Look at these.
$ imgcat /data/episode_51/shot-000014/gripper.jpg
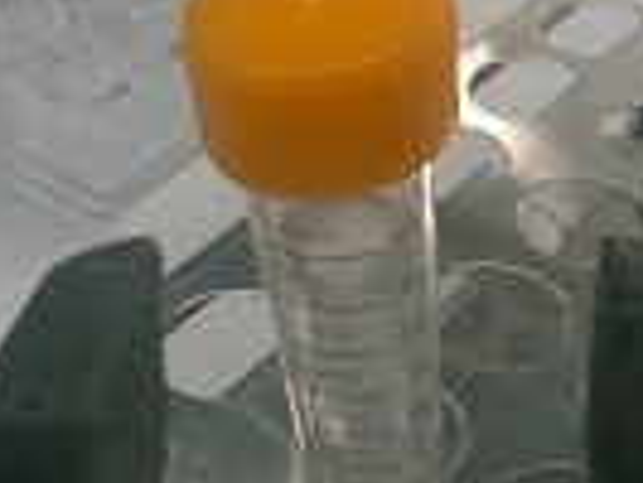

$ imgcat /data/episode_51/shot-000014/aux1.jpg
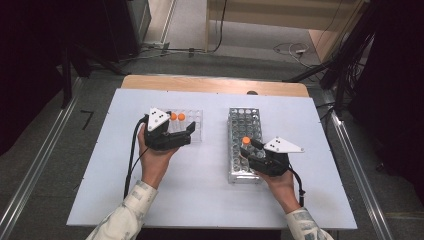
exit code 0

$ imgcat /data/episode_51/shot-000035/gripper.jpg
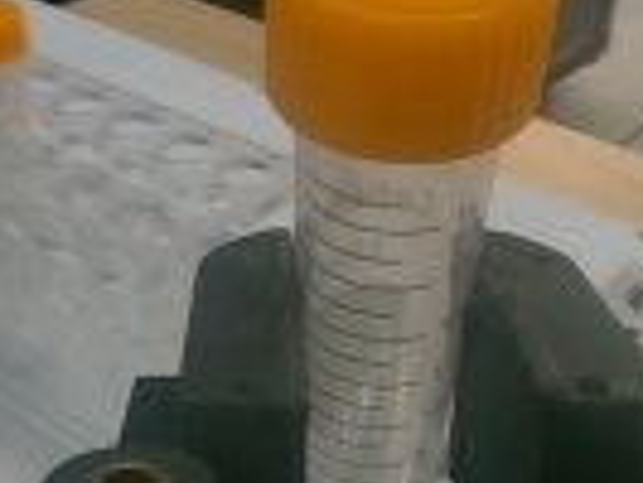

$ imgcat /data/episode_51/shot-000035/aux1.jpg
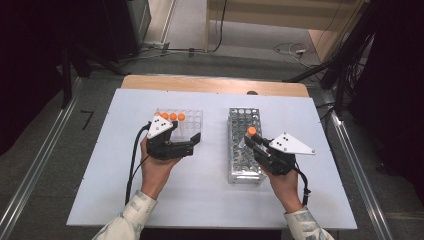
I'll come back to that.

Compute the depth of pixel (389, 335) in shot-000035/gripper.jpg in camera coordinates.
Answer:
8.2 centimeters
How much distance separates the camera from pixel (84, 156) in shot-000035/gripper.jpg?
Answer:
32.3 centimeters
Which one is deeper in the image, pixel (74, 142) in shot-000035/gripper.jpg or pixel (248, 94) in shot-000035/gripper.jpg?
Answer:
Pixel (248, 94) in shot-000035/gripper.jpg
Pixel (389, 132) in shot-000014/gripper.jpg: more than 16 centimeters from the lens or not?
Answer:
Nope
